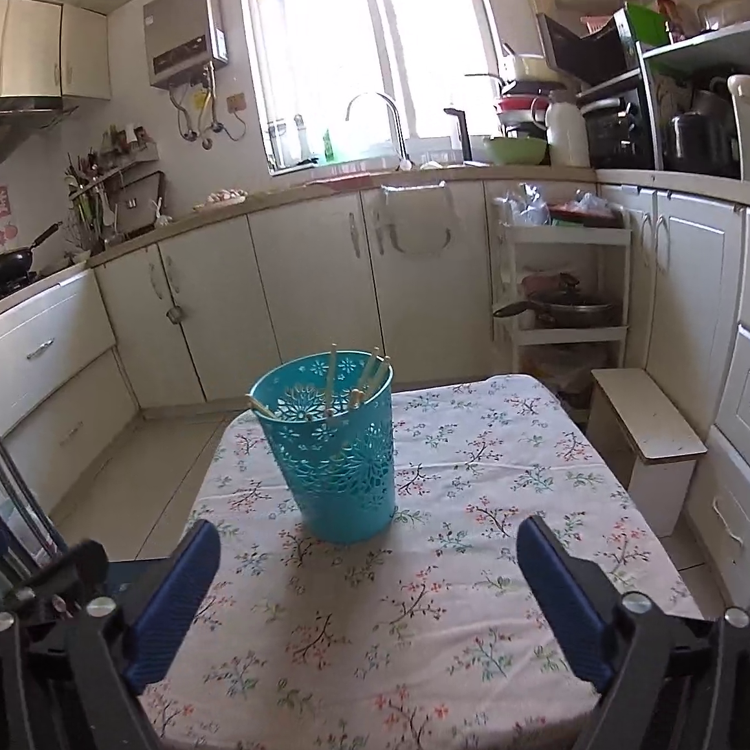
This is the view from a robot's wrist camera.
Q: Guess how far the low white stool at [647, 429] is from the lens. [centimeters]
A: Approximately 70.6 cm.
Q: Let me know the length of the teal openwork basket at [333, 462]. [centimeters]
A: Around 19.4 cm long.
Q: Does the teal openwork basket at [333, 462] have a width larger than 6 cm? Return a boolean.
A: True
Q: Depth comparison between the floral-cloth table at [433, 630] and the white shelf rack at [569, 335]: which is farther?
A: My answer is the white shelf rack.
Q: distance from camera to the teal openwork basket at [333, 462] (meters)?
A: It's about 0.328 m away.
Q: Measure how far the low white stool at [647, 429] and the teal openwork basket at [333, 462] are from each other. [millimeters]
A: Straight line: 738 mm.
